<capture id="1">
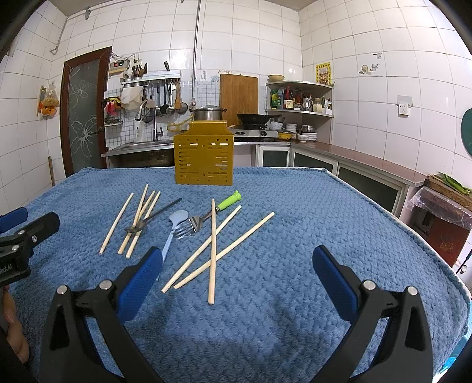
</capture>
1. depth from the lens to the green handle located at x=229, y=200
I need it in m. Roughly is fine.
0.36 meters
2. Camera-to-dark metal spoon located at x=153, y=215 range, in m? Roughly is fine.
0.30 meters
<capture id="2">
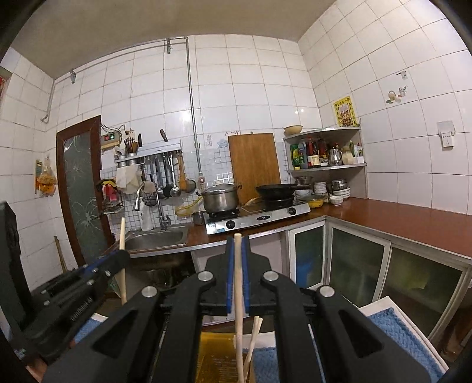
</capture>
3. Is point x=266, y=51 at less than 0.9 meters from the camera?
no
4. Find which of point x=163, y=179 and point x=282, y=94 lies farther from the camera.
point x=282, y=94
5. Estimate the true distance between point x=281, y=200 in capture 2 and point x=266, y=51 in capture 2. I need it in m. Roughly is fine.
1.68 meters
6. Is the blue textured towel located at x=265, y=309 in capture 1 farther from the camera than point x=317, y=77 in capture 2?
no
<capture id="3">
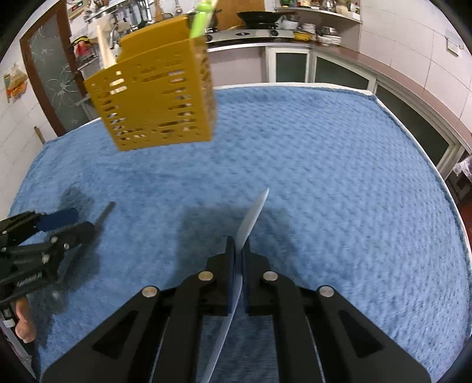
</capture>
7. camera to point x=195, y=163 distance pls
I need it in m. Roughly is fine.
0.20 meters
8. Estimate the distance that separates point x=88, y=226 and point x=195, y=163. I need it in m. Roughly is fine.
0.14 meters
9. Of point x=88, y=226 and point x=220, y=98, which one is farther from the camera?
point x=220, y=98
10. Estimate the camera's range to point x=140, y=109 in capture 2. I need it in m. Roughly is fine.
1.36 meters
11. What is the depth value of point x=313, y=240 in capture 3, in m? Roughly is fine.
0.14 meters
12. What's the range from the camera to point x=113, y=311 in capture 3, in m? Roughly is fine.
0.11 meters
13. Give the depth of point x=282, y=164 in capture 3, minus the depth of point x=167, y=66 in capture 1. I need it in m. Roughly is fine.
-1.19 meters
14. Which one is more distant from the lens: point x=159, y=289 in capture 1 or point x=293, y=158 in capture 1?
point x=293, y=158 in capture 1
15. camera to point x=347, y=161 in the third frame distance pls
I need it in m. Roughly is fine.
0.18 meters
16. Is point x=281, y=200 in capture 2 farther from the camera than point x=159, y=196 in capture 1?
yes
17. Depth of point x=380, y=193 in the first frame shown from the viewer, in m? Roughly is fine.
0.76 meters
